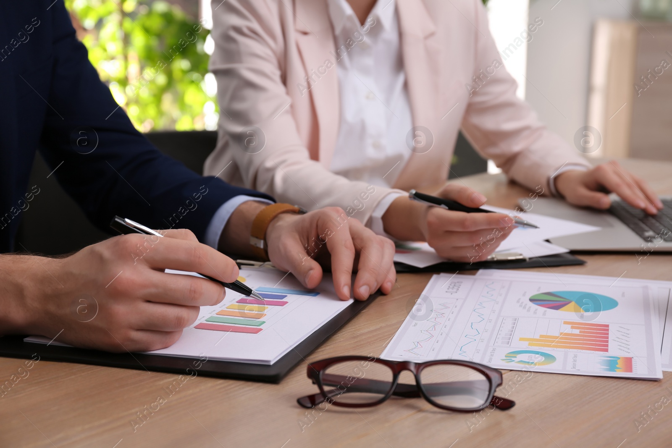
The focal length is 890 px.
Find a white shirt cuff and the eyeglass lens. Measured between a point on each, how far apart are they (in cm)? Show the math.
White shirt cuff: pixel (225, 216), depth ≈ 93.3 cm
Eyeglass lens: pixel (358, 381), depth ≈ 62.0 cm
Offset in the image plane ≈ 17.7 cm
Depth offset = 93.3 − 62.0 = 31.3 cm
Total distance = √(offset in the image plane² + depth offset²) = √(17.7² + 31.3²) = 36.0 cm
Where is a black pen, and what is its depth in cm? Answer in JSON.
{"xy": [144, 229], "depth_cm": 68.5}
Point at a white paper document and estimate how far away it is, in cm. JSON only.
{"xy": [257, 321], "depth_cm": 71.8}
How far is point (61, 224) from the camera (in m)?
1.154
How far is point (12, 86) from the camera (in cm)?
93.3
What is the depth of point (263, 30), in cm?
124.1
